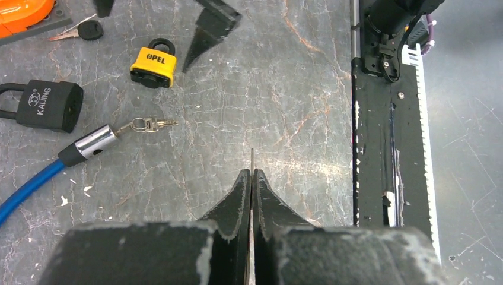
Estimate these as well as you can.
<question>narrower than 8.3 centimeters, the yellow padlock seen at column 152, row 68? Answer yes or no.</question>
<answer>yes</answer>
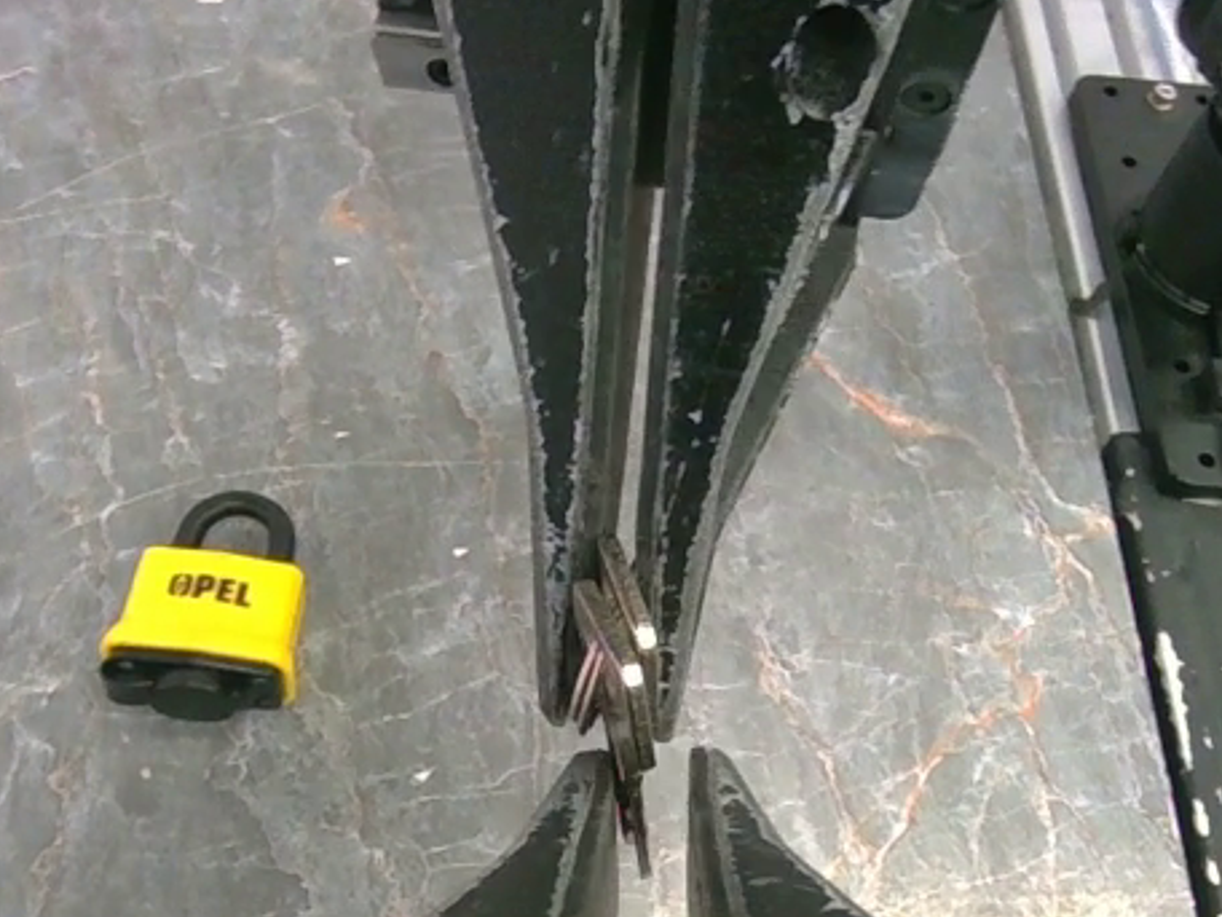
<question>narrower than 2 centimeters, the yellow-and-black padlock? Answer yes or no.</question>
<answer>no</answer>
